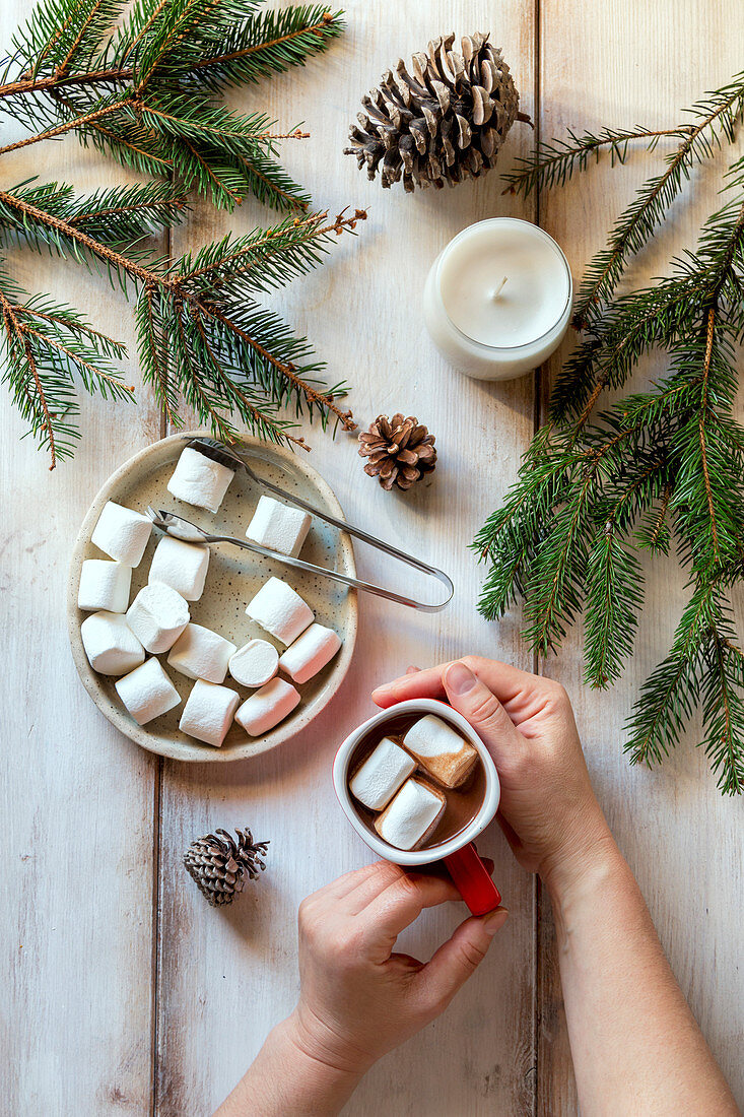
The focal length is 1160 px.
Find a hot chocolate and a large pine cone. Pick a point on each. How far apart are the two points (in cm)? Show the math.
Hot chocolate: pixel (415, 781), depth ≈ 53.3 cm
Large pine cone: pixel (437, 115), depth ≈ 55.0 cm
Difference in the image plane ≈ 31.3 cm
Depth difference = 55.0 − 53.3 = 1.7 cm
Distance = √(difference in the image plane² + depth difference²) = √(31.3² + 1.7²) = 31.3 cm
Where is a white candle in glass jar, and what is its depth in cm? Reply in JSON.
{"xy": [498, 299], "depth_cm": 57.4}
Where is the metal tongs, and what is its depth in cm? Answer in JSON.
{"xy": [342, 525], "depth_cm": 58.6}
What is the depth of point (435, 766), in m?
0.54
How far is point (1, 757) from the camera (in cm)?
59.7
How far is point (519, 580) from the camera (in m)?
0.59
